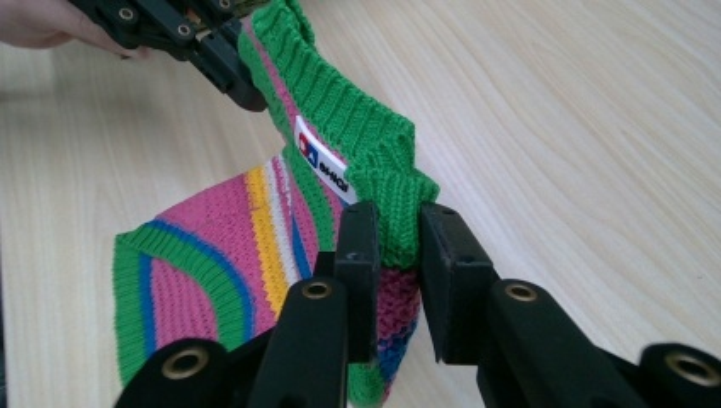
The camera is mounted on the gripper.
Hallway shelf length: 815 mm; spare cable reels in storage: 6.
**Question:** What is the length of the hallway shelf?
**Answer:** 815 mm

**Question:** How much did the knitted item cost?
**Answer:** Can't tell from the photo.

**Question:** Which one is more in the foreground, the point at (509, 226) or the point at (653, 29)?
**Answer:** The point at (509, 226).

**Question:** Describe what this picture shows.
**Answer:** Black gripper jaws hold a colorful striped knitted item with green ribbed edges above a light wood-grain surface, with another black gripper and part of a hand at the top left.

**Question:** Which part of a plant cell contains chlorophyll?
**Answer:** The chloroplasts.

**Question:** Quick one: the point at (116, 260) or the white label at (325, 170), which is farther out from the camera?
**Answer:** The point at (116, 260).

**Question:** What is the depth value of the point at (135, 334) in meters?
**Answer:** Approximately 0.217 m.

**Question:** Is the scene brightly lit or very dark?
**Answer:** Brightly lit.

